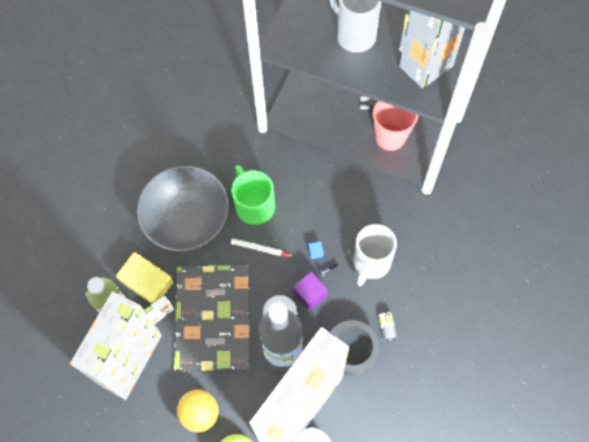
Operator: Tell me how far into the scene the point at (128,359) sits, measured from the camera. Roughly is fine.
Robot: 1.4 metres
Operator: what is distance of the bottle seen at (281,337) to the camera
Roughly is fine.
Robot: 1.3 metres
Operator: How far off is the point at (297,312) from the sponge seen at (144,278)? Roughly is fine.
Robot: 0.3 metres
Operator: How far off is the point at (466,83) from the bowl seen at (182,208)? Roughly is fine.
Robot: 0.7 metres
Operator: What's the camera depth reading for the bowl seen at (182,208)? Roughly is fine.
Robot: 1.7 metres
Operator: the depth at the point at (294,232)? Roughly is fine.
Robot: 1.7 metres
